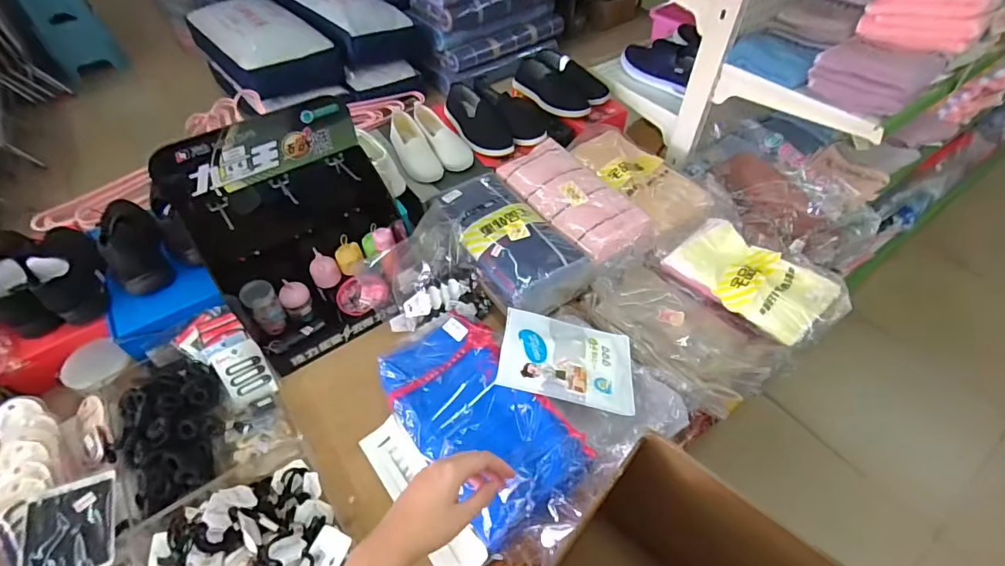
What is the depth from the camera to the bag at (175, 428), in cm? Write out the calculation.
Opposite edges: (169, 363), (169, 505)
Physical size across the line of sight ≈ 23.3 cm
Apparent size = 505 - 363 = 142 px
Focal length ≈ 460 px
Distance = focal length × physical size / apparent size = 460 × 23.3 / 142 = 75.5 cm
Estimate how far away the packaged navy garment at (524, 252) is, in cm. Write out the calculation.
Opposite edges: (445, 191), (571, 300)
Physical size across the line of sight ≈ 35.1 cm
Apparent size = √((571 - 445)² + (300 - 191)²) = 167 px
Distance = focal length × physical size / apparent size = 460 × 35.1 / 167 = 96.7 cm
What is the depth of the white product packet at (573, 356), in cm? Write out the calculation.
Opposite edges: (501, 345), (632, 377)
Physical size across the line of sight ≈ 23.1 cm
Apparent size = √((632 - 501)² + (377 - 345)²) = 135 px
Distance = focal length × physical size / apparent size = 460 × 23.1 / 135 = 78.7 cm
